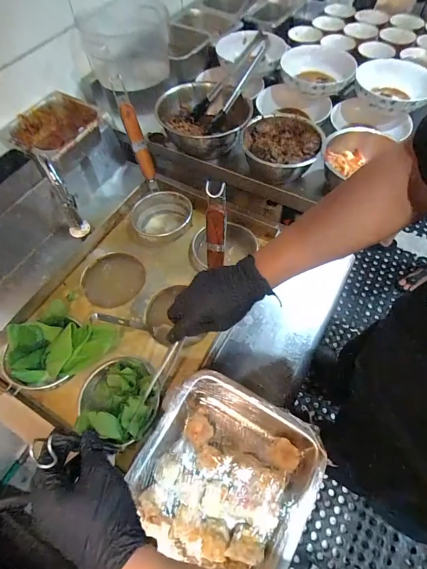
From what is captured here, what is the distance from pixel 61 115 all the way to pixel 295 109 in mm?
559

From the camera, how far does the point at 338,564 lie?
381 millimetres

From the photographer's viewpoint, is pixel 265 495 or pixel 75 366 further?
pixel 75 366

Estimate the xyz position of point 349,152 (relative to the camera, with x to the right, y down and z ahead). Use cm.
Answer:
(28.3, -27.5, 63.1)

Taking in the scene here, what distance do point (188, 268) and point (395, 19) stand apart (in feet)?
3.14

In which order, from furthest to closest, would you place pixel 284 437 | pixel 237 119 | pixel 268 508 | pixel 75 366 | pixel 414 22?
1. pixel 414 22
2. pixel 237 119
3. pixel 75 366
4. pixel 284 437
5. pixel 268 508

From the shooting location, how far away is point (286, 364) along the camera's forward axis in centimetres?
53.2

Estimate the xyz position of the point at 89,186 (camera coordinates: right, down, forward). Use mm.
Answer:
(-283, -223, 693)

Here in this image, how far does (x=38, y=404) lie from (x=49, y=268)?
0.893ft

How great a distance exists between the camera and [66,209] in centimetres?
62.9

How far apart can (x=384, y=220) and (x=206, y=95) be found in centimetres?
54.3

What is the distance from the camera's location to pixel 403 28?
0.84m

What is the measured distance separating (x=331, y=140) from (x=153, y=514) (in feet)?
2.33

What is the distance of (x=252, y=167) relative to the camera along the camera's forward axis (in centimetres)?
65.0

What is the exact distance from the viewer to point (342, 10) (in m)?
0.94

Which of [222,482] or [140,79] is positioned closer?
[222,482]

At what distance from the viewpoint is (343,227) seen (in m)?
0.35

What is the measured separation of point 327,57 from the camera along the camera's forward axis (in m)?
0.72

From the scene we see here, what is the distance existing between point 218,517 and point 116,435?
0.17m

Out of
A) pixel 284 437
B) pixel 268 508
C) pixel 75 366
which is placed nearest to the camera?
pixel 268 508

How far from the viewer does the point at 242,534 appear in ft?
1.29

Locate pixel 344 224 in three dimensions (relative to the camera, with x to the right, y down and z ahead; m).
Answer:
(0.149, -0.069, 0.345)

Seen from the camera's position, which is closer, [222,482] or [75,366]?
[222,482]
